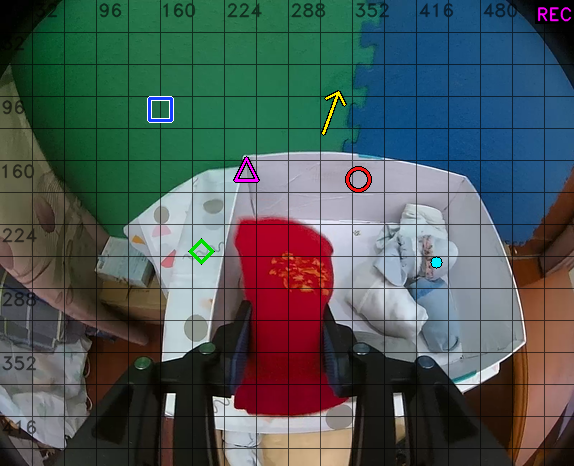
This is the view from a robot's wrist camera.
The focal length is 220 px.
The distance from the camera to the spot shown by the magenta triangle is 223 millimeters.
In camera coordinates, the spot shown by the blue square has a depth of 263 millimeters.
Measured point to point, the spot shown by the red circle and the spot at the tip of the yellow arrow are 152 millimeters apart.
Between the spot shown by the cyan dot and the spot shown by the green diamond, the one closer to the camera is the spot shown by the cyan dot.
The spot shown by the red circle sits 232 millimeters from the camera.
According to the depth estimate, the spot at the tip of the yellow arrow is 259 millimeters from the camera.
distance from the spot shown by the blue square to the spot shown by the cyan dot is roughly 431 millimeters
